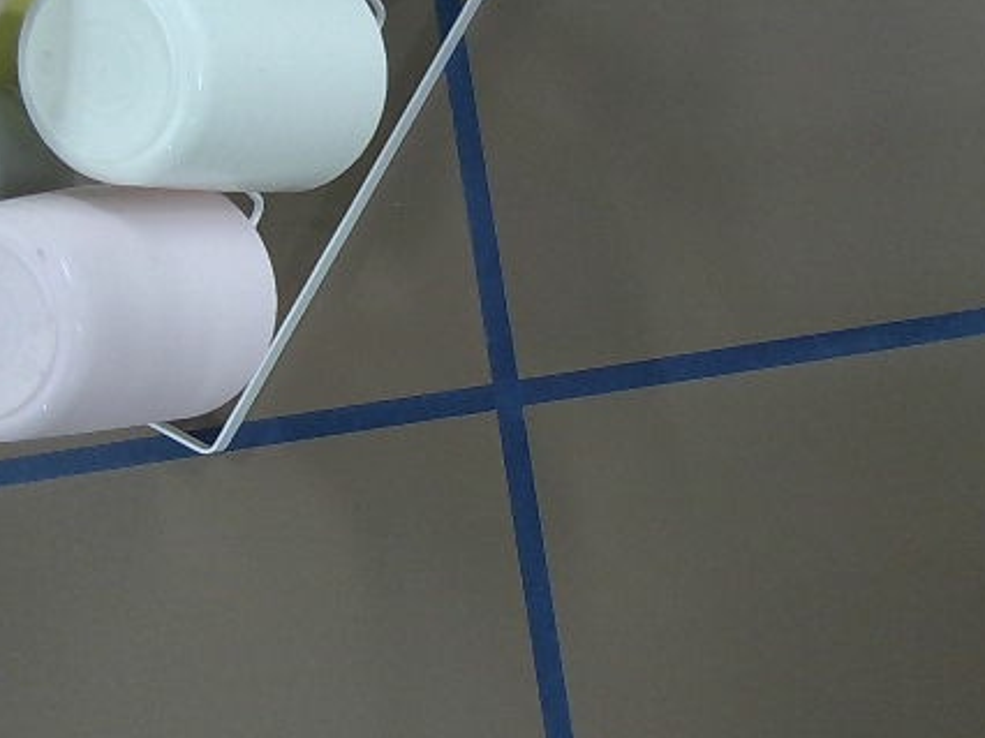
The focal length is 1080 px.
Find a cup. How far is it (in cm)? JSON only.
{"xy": [193, 68], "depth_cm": 26.0}
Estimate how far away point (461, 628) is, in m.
0.397
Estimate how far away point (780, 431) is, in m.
0.400
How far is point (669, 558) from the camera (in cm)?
39.7
